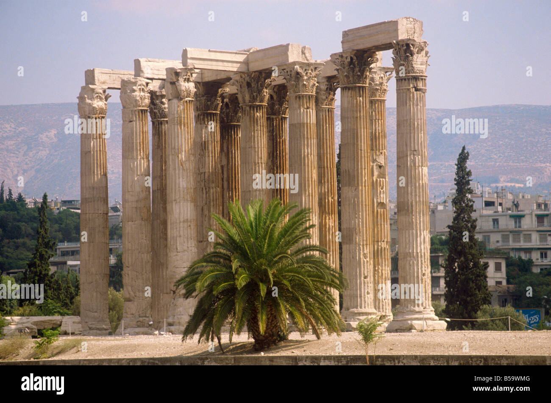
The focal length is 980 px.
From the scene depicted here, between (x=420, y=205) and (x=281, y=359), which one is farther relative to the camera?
(x=420, y=205)

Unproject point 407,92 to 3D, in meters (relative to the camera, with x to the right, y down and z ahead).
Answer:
(6.38, -5.30, 47.44)

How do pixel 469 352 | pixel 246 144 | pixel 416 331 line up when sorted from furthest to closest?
pixel 246 144, pixel 416 331, pixel 469 352

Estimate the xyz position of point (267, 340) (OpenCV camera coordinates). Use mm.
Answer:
(-330, 5851, 41188)

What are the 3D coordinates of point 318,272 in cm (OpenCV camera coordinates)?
(185, 301, 4162)

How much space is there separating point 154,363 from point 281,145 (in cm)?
2317

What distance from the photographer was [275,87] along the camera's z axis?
5875 cm

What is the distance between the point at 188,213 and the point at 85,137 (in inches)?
386

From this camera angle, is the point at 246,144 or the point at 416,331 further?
the point at 246,144

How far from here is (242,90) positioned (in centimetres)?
5462

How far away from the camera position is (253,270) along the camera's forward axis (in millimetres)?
40750

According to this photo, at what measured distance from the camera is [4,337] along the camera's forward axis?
52250mm

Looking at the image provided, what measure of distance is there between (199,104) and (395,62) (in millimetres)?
14302

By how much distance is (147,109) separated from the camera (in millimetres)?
55969

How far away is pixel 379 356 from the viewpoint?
114 feet

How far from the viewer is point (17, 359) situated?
45.9 metres

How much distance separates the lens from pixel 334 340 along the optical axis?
41438mm

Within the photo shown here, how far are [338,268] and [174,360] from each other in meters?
16.4

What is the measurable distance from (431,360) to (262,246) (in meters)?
9.92

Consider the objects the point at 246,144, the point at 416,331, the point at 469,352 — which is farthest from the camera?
the point at 246,144
